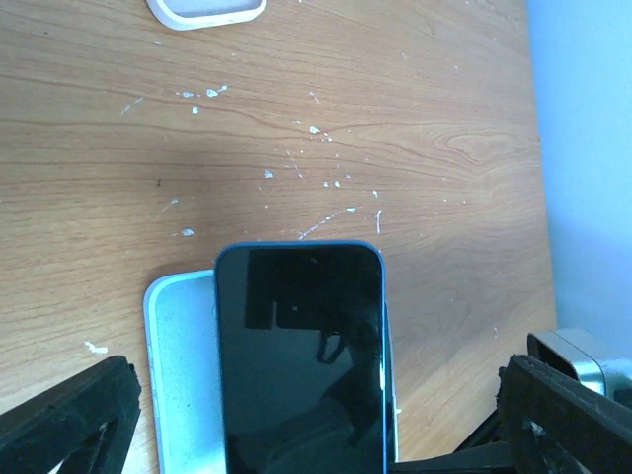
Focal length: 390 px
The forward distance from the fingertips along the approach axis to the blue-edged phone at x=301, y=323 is 58mm.
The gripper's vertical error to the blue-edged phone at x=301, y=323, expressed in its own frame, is 27mm down.
